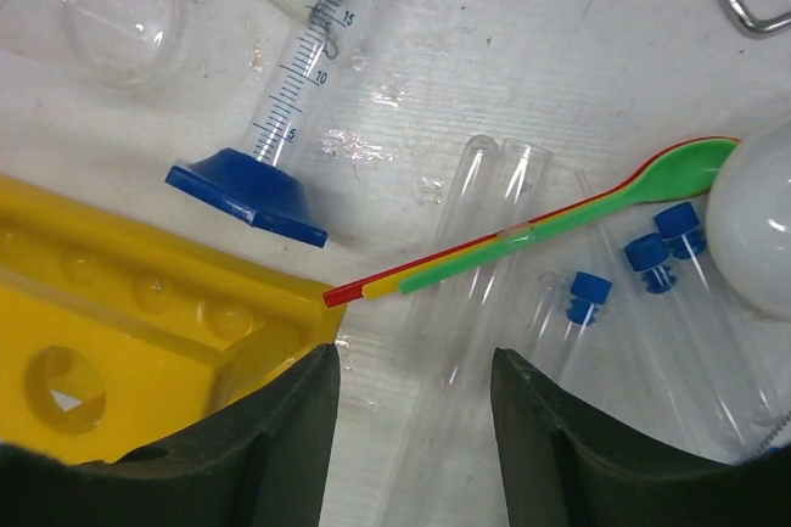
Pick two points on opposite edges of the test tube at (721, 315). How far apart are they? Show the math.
True size ≈ 1.8 cm
Opposite edges: (691, 327), (742, 307)
Size in pixels = √((742 − 691)² + (327 − 307)²) = 55 px
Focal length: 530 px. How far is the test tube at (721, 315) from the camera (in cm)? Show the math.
Distance = focal length × true size / size in pixels = 530 × 1.8 / 55 = 17.3 cm
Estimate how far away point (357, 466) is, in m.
0.22
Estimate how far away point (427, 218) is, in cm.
19.6
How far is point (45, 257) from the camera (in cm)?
20.4
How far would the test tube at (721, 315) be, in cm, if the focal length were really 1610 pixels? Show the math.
Distance = focal length × true size / size in pixels = 1610 × 1.8 / 55 = 52.7 cm
